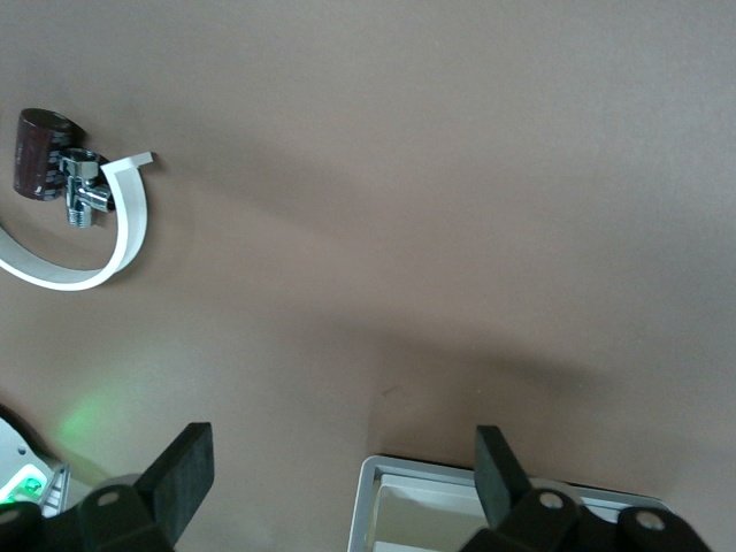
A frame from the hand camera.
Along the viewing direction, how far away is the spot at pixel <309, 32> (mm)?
273
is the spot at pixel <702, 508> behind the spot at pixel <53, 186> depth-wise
Yes
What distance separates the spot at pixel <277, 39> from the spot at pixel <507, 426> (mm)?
351
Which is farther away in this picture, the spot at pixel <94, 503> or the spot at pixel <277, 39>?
spot at pixel <277, 39>
